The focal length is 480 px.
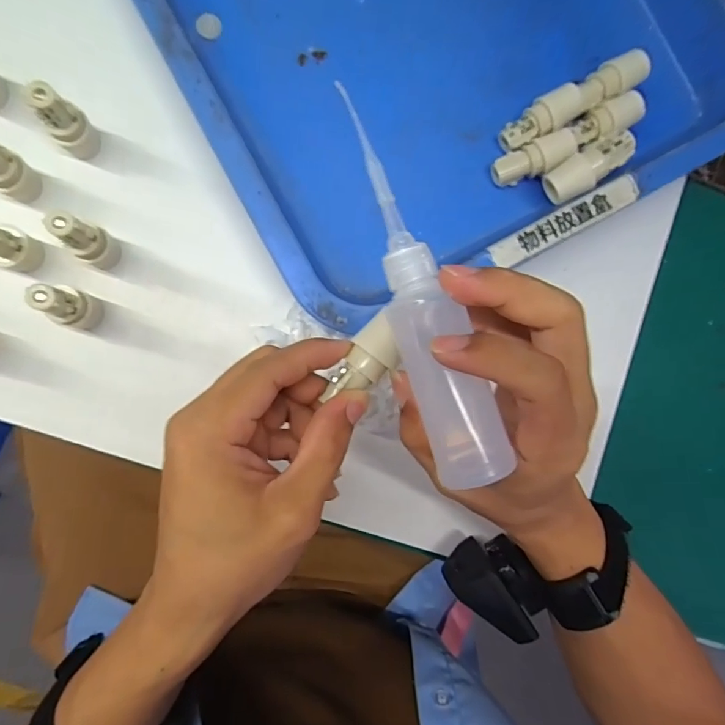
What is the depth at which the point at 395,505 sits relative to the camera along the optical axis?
0.314m

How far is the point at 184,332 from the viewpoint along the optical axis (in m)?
0.299

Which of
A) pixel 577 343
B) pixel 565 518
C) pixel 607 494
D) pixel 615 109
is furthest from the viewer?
pixel 607 494

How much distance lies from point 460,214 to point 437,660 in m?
0.313

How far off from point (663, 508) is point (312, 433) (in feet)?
2.108

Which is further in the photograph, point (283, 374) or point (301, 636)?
point (301, 636)

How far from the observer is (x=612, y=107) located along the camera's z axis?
0.306 m

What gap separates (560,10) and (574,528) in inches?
13.57

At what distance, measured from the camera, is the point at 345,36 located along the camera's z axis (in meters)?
0.304

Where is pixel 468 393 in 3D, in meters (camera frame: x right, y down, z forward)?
(0.042, 0.012, 0.190)

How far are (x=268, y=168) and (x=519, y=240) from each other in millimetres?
159

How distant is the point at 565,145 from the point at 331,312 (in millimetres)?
181

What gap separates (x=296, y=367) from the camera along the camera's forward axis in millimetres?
200

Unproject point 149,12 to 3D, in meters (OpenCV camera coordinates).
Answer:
(-0.115, -0.189, 0.259)

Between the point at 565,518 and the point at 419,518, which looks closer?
the point at 565,518

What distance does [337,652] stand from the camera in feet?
1.216

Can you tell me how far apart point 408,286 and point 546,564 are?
0.554ft

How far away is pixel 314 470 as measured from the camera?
19.1cm

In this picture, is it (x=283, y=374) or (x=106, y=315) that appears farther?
(x=106, y=315)

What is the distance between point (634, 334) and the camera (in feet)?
1.090

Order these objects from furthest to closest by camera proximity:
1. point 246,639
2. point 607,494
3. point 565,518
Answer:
1. point 607,494
2. point 246,639
3. point 565,518

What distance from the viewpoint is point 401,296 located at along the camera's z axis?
189 mm

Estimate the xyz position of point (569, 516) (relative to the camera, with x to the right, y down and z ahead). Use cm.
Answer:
(10.2, 7.6, 23.7)
